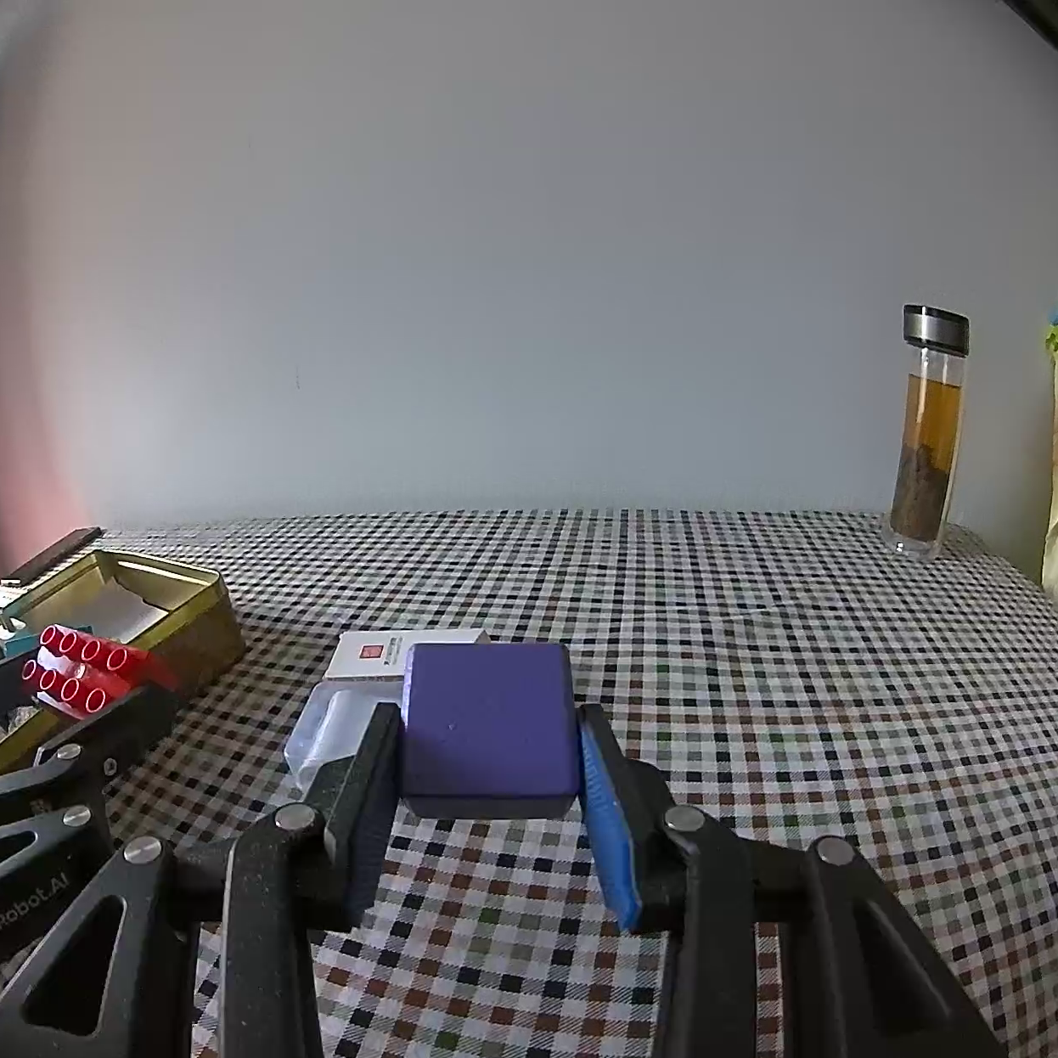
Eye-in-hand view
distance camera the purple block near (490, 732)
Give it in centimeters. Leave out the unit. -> 10.7
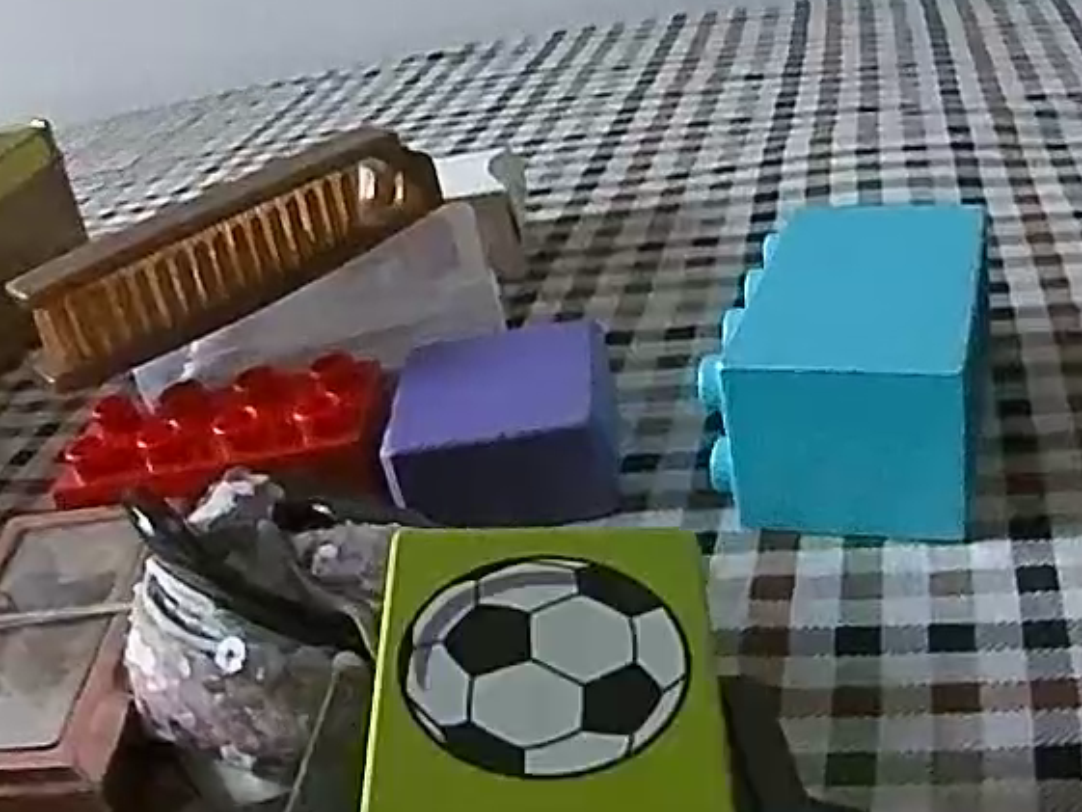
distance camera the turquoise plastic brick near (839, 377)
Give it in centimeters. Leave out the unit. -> 16.9
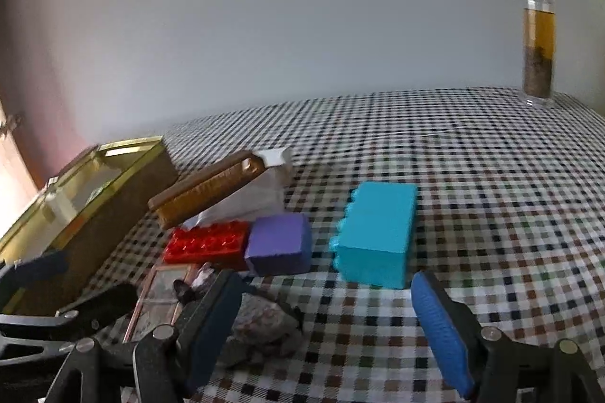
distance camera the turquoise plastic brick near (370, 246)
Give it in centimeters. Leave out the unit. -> 14.8
